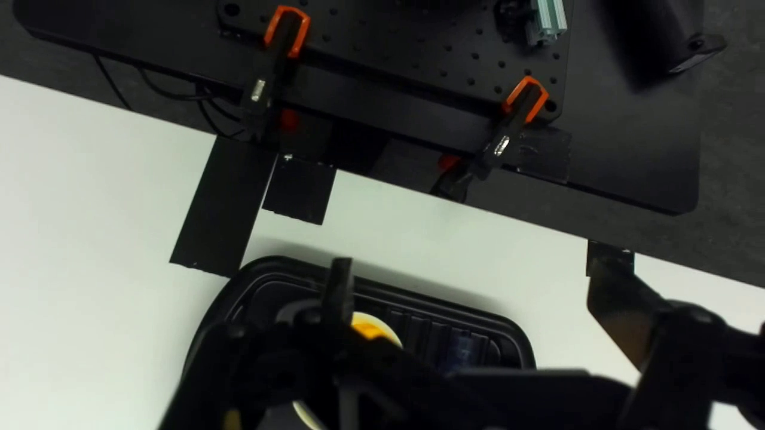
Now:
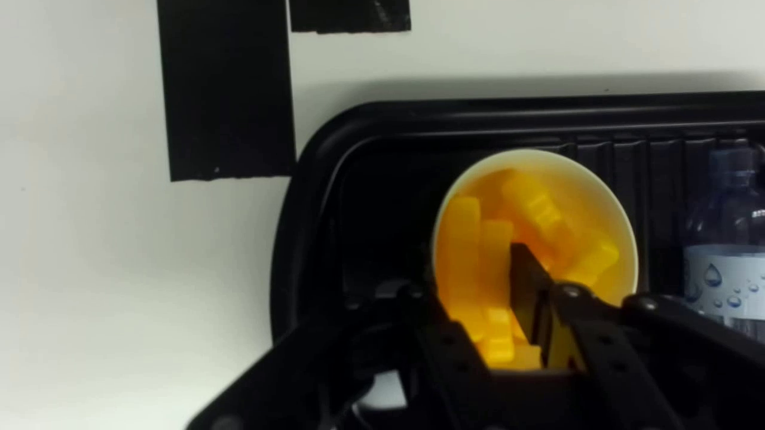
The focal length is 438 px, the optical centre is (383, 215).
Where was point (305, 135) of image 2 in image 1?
[247, 260]
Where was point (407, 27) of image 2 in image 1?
[320, 224]
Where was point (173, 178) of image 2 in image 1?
[171, 261]
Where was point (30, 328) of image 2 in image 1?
[55, 318]
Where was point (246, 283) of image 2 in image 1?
[184, 330]
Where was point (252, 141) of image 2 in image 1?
[219, 255]
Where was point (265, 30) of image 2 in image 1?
[248, 203]
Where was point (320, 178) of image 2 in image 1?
[244, 284]
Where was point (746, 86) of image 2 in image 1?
[495, 307]
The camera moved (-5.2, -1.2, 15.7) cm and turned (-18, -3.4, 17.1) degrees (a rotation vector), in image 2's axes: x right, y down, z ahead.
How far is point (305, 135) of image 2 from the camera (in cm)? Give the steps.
Match in image 1: (247, 260)
Lens distortion: small
With the camera's turn undone = (247, 260) rotated by (18, 3.4, -17.1) degrees = (273, 158)
Disparity in x = 273 − 305 = -32 px
Pixels from centre = 273 − 383 = -110 px
Depth = (focal length × move right − pixels from centre × move ahead) ÷ disparity = (438 × (-5.2) − (-110) × 15.7) ÷ (-32) = (-2277.6 − (-1727)) ÷ (-32) = -550.6 ÷ (-32) = 17.2 cm
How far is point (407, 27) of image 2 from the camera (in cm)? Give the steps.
Match in image 1: (320, 224)
Lens distortion: small
With the camera's turn undone = (320, 224) rotated by (18, 3.4, -17.1) degrees = (329, 100)
Disparity in x = 329 − 407 = -78 px
Pixels from centre = 329 − 383 = -54 px
Depth = (focal length × move right − pixels from centre × move ahead) ÷ disparity = (438 × (-5.2) − (-54) × 15.7) ÷ (-78) = (-2277.6 − (-847.8)) ÷ (-78) = -1429.8 ÷ (-78) = 18.3 cm
